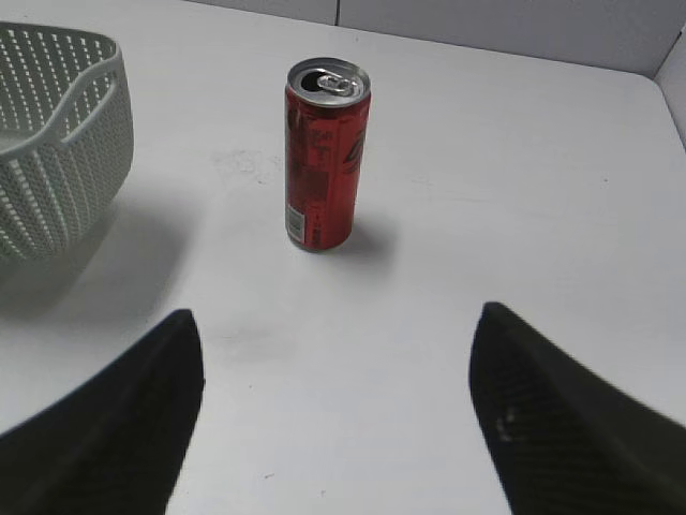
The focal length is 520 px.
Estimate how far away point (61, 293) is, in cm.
36.8
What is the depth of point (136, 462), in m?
0.083
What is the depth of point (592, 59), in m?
0.629
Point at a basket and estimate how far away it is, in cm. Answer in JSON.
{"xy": [65, 106], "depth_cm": 28.8}
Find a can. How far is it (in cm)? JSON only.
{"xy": [327, 88], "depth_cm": 31.7}
